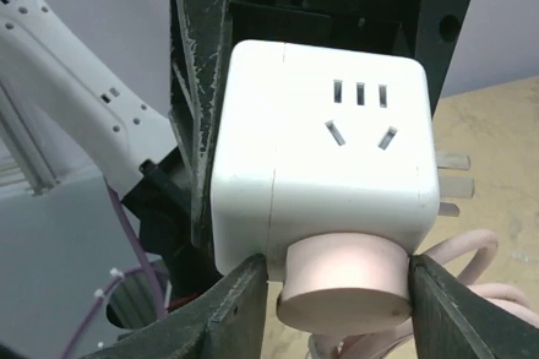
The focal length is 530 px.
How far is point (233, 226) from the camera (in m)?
0.131
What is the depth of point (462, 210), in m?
0.557
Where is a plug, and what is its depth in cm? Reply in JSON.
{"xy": [322, 186], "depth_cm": 12.8}
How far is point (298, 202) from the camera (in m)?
0.128
